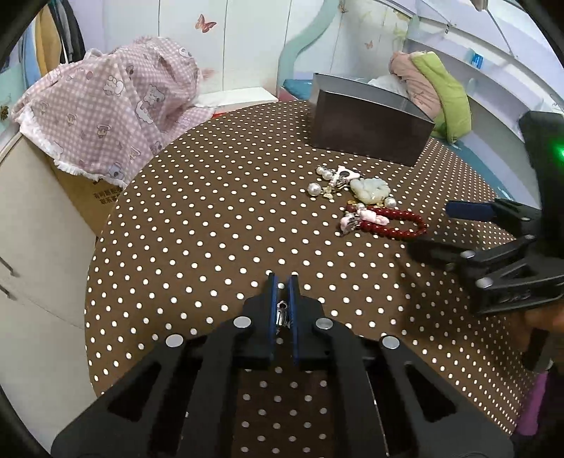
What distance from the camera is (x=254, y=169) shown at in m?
0.197

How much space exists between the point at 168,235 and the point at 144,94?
2.342 ft

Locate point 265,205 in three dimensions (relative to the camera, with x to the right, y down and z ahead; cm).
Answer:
(-1.3, -1.7, 17.1)

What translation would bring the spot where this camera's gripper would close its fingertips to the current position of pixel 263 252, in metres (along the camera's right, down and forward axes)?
(-0.012, -0.018, 0.014)

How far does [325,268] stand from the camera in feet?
0.464

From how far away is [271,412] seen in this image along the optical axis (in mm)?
83

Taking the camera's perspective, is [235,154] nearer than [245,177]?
No

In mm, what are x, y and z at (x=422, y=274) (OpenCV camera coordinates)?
(111, 38, 143)

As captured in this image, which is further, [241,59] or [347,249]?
[241,59]

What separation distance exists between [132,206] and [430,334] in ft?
0.851

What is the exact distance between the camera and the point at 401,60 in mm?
923

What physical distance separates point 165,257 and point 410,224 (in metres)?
0.204

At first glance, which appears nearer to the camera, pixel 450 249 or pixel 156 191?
pixel 450 249

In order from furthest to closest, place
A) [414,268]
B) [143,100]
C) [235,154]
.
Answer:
[143,100] > [235,154] > [414,268]

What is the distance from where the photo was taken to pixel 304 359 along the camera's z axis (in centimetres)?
6.3

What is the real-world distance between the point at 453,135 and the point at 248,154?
4.703ft

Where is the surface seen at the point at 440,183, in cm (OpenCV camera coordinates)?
(21.1, -5.8, 22.7)

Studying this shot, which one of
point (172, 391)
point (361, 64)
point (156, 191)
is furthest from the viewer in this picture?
point (361, 64)

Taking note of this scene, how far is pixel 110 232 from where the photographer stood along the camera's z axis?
138 millimetres

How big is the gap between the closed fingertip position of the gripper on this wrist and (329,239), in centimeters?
5.0

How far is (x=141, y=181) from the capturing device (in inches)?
6.92

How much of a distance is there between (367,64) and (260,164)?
182.9 cm

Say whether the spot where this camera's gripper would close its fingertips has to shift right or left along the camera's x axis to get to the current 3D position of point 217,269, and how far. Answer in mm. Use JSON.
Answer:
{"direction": "left", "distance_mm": 41}

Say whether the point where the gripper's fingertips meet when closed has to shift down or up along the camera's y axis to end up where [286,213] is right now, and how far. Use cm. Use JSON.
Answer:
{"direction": "up", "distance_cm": 4.5}

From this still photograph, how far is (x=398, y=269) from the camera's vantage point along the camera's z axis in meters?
0.145

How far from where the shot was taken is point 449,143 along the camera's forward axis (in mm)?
1032

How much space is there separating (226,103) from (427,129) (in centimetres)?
112.7
